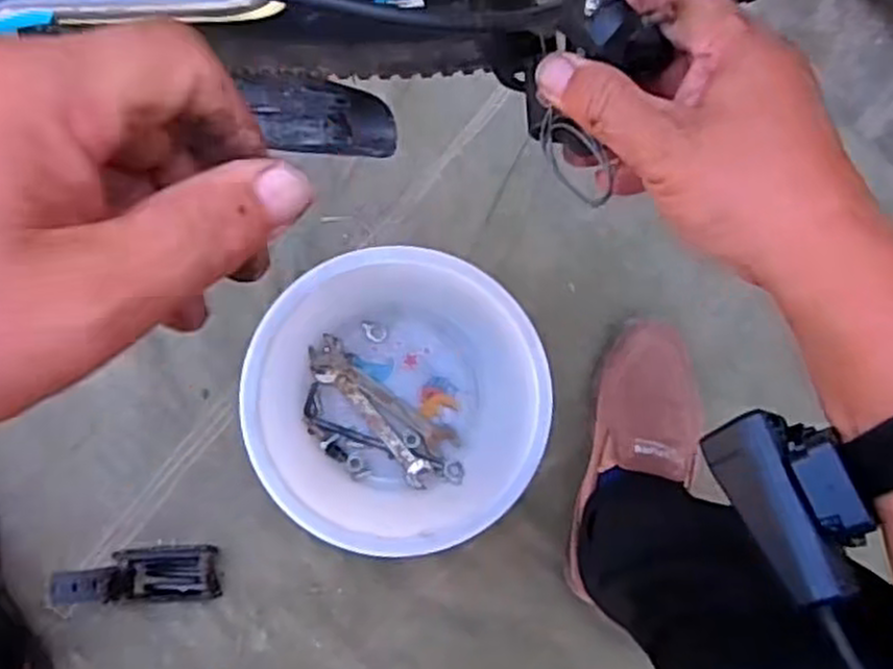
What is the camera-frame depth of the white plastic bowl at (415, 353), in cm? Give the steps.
Edges: (238, 400), (552, 400)
Real size across the view ≈ 27.4 cm
Size in the image = 552 - 238 = 314 px
Focal length ≈ 810 px
Depth = focal length × real size / size in the image = 810 × 27.4 / 314 = 70.7 cm
